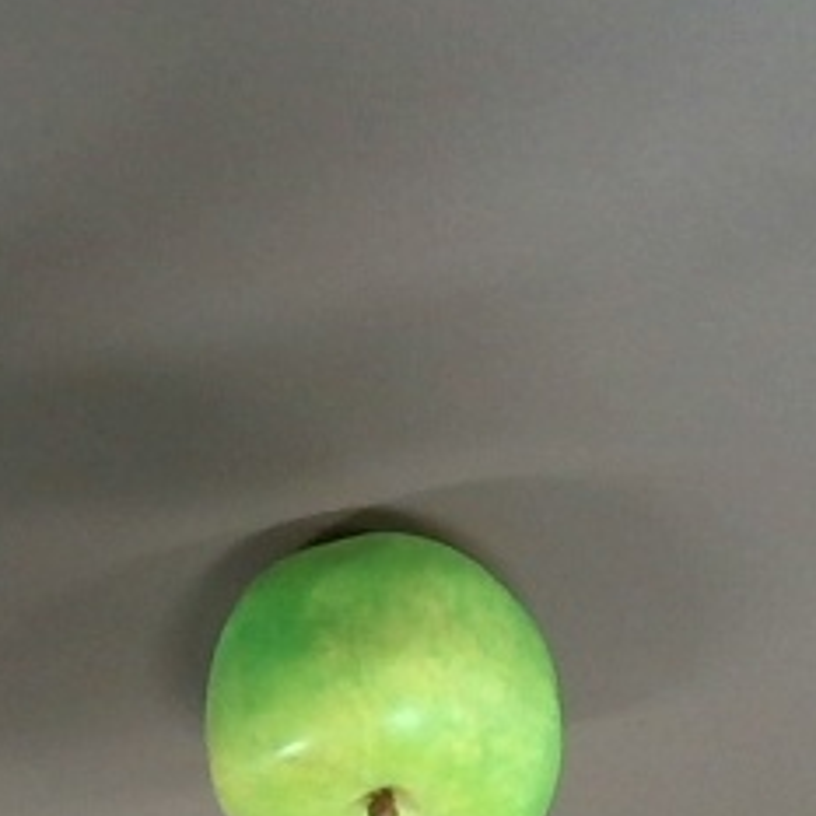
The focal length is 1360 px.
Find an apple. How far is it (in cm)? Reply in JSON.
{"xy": [383, 681], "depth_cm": 28.3}
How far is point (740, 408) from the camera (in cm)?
31.0
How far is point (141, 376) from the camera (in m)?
0.312
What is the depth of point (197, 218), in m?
0.290
